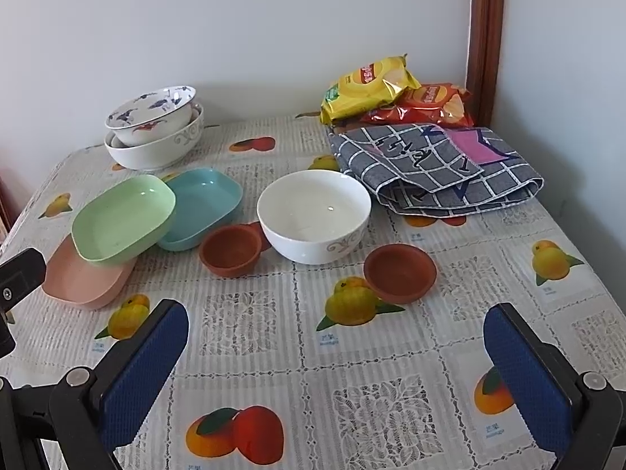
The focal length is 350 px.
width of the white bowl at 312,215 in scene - 0.118 meters.
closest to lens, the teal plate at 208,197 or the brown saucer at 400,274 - The brown saucer.
